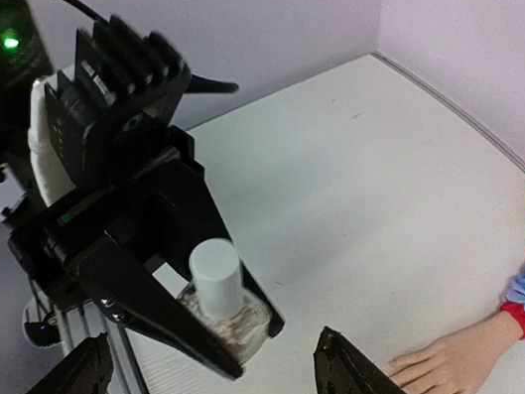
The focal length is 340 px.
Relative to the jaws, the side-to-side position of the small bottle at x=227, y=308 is 0.2 cm right.
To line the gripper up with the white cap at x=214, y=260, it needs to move 0.2 cm left.
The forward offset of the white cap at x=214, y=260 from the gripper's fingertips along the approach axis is 1.9 cm.
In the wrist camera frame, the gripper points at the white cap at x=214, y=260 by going up.
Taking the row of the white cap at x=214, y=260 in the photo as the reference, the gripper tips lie below it.
